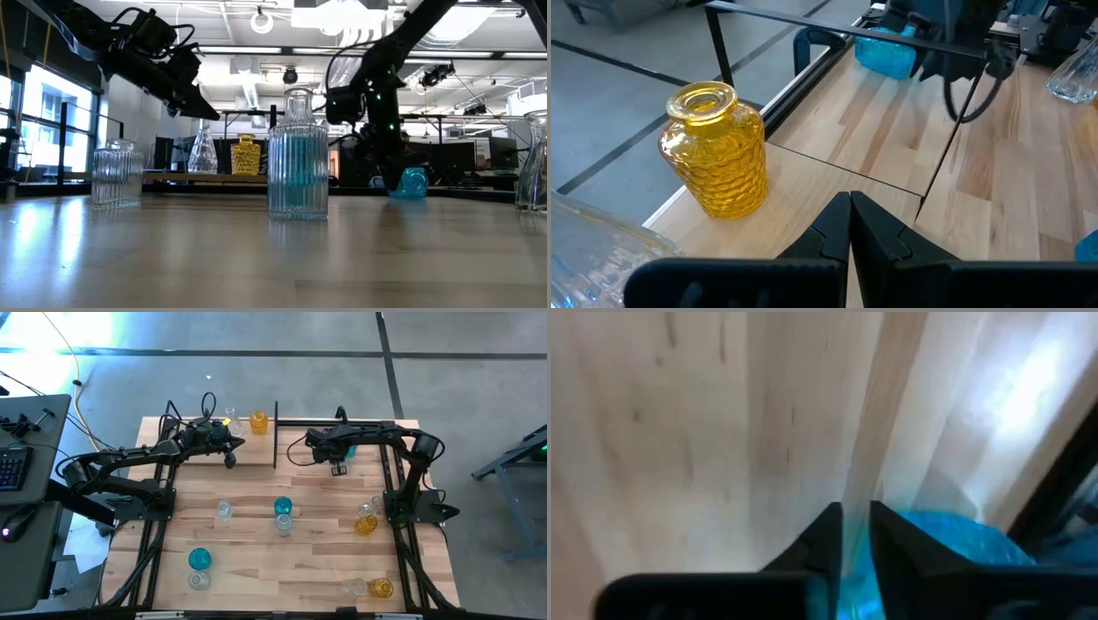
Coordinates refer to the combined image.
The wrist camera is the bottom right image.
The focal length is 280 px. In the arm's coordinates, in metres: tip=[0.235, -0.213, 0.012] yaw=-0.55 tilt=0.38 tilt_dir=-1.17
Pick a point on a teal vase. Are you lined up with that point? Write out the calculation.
Teal vase: pixel (965, 538)
Where the gripper would land: (838, 482)
Offset right in the image: about 0.064 m
Offset up in the image: about -0.035 m
Image right, in the arm's axes = (cos(yaw), sin(yaw)) = (cos(-0.55), sin(-0.55)) = (0.853, -0.523)
Image up, in the arm's axes = (-sin(yaw), cos(yaw)) = (0.523, 0.853)
Move = offset right * image right + offset up * image up = 0.064 * (0.853, -0.523) + (-0.035) * (0.523, 0.853) = (0.036, -0.063) m
Target = tip + move = (0.235, -0.213) + (0.036, -0.063) = (0.271, -0.276) m
Length of the move = sqrt(0.036^2 + (-0.063)^2) = 0.073 m
Lined up (within 0.02 m)? 0.073 >= 0.02, so no
